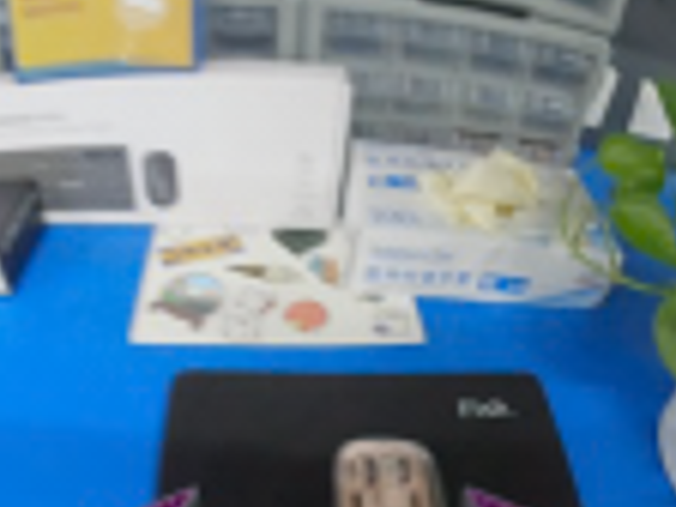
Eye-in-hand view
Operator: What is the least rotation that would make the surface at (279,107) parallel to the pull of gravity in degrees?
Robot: 2 degrees
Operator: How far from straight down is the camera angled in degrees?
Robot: 50 degrees
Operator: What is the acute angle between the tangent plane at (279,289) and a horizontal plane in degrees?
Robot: 1 degree
